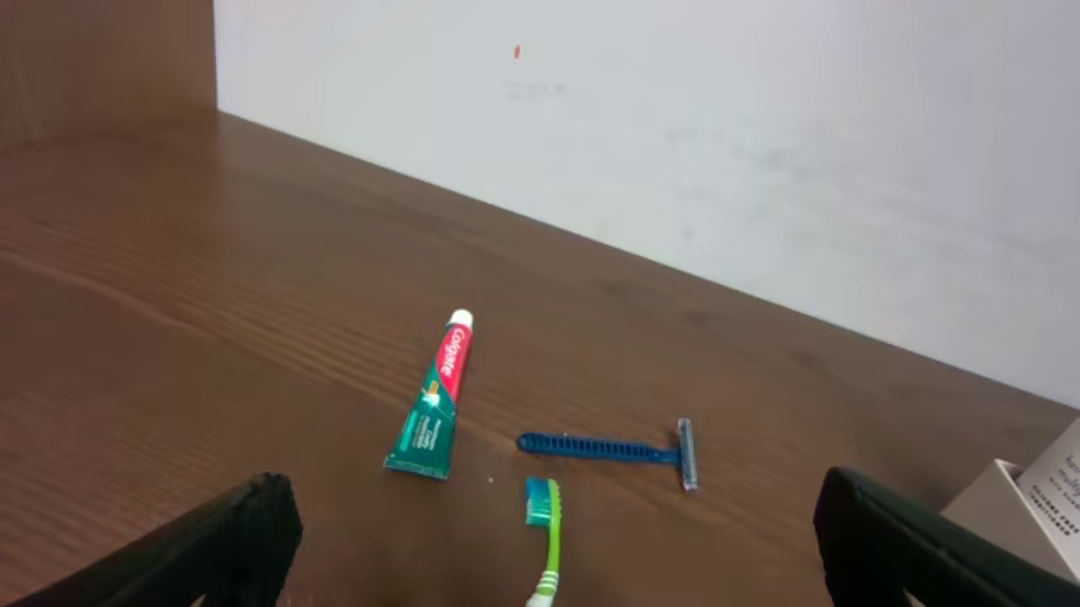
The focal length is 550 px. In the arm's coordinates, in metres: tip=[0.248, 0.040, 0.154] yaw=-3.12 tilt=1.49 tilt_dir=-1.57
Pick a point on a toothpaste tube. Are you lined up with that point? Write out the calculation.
Toothpaste tube: at (417, 456)
Where the gripper would land if lowered straight down: below the image
Error right in the image ≈ -0.025 m
Error up in the image ≈ 0.147 m
Image right, in the arm's axes = (cos(yaw), sin(yaw)) = (cos(-3.12), sin(-3.12)) = (-1.000, -0.022)
Image up, in the arm's axes = (-sin(yaw), cos(yaw)) = (0.022, -1.000)
Move = error right × image right + error up × image up = -0.025 × (-1.000, -0.022) + 0.147 × (0.022, -1.000) = (0.028, -0.146) m
Target = tip + move = (0.248, 0.040) + (0.028, -0.146) = (0.276, -0.106) m
Distance to move = √(0.028² + (-0.146)²) = 0.149 m
Lined up (within 0.02 m)? 0.149 ≥ 0.02, so no
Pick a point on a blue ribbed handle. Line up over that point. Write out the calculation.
Blue ribbed handle: at (564, 445)
Where the gripper would land if lowered straight down: below the image
Error right in the image ≈ 0.059 m
Error up in the image ≈ 0.179 m
Image right, in the arm's axes = (cos(yaw), sin(yaw)) = (cos(-3.12), sin(-3.12)) = (-1.000, -0.022)
Image up, in the arm's axes = (-sin(yaw), cos(yaw)) = (0.022, -1.000)
Move = error right × image right + error up × image up = 0.059 × (-1.000, -0.022) + 0.179 × (0.022, -1.000) = (-0.055, -0.180) m
Target = tip + move = (0.248, 0.040) + (-0.055, -0.180) = (0.193, -0.140) m
Distance to move = √((-0.055)² + (-0.180)²) = 0.188 m
Lined up to begin with (within 0.02 m)? 0.188 ≥ 0.02, so no
